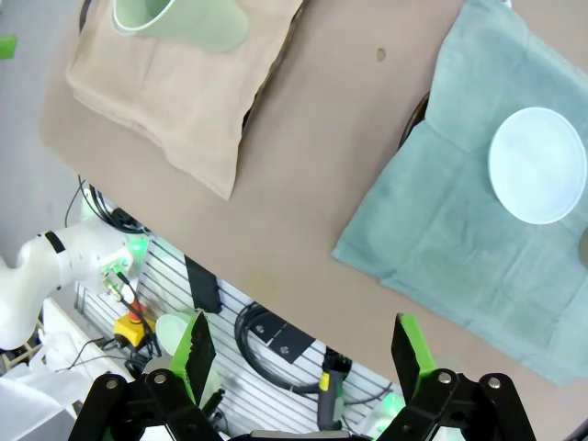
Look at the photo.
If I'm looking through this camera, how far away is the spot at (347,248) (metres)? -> approx. 0.389 metres
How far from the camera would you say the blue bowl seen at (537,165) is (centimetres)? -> approx. 25.9 centimetres
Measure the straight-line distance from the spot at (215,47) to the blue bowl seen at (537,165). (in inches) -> approx. 14.7 inches
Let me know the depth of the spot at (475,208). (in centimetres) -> approx. 32.9 centimetres
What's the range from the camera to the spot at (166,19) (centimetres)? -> approx. 22.4 centimetres
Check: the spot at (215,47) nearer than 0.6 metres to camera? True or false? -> true
